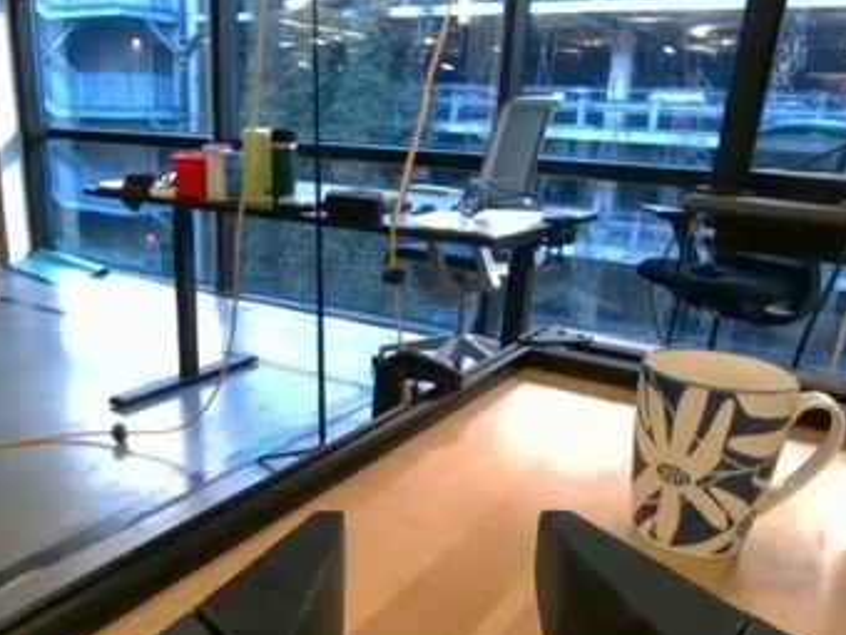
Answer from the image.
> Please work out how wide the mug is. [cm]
The breadth of the mug is about 11.3 centimeters.
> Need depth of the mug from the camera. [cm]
The camera is separated from the mug by 43.5 centimeters.
